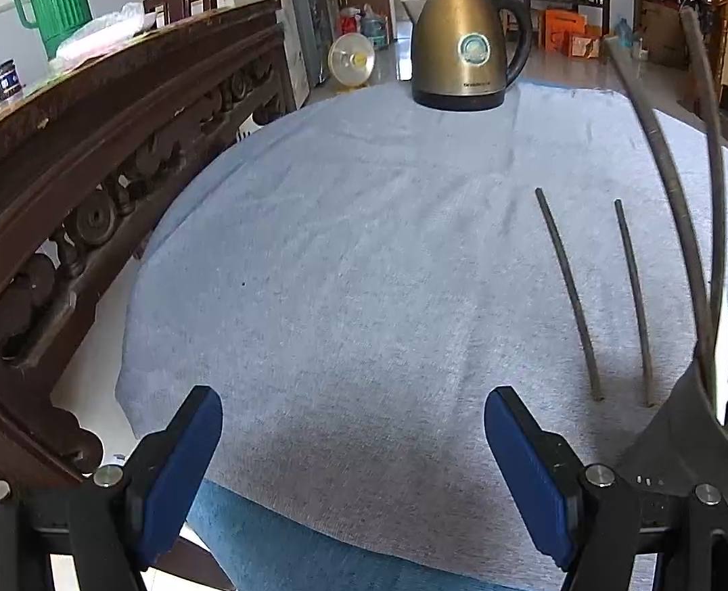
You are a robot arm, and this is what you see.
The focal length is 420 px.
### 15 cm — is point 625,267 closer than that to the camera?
no

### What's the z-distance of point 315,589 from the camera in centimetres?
16.9

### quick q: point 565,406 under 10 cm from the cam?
no

